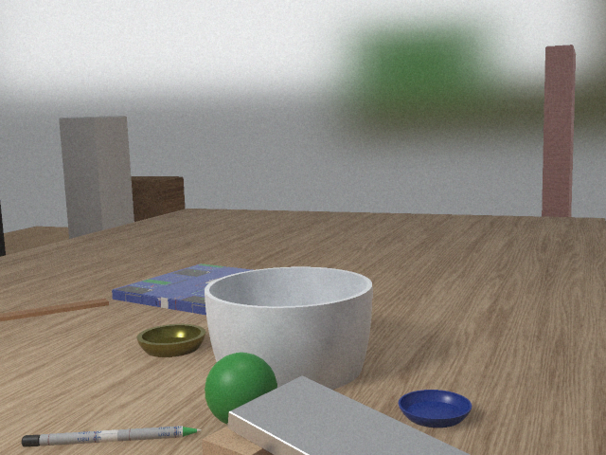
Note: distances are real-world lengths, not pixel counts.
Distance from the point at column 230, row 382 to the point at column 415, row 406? Roughly 5.5 inches.
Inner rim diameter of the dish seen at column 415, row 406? Roughly 1.9 inches.
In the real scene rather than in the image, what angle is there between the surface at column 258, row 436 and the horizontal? Roughly 90 deg.
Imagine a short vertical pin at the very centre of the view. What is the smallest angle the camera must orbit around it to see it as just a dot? Roughly 81 deg.
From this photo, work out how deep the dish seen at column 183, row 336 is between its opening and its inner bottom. Roughly 0.4 inches.
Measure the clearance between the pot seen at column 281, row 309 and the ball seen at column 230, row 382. Roughly 0.8 inches.
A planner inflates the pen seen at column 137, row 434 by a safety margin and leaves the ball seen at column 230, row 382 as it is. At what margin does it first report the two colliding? Roughly 0.5 inches.
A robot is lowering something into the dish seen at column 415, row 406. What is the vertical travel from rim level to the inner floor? Roughly 0.3 inches.
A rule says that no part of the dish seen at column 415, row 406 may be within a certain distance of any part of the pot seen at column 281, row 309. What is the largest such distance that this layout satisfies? Roughly 2.3 inches.
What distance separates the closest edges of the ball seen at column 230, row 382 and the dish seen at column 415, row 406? Roughly 3.4 inches.
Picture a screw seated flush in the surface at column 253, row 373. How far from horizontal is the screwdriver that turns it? Roughly 42 deg.
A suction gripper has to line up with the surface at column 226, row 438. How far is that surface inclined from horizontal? Roughly 0 deg.
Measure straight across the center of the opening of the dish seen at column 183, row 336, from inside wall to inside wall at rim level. Roughly 2.2 inches.
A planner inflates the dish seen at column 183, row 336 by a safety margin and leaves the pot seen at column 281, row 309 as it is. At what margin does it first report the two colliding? Roughly 1.3 inches.
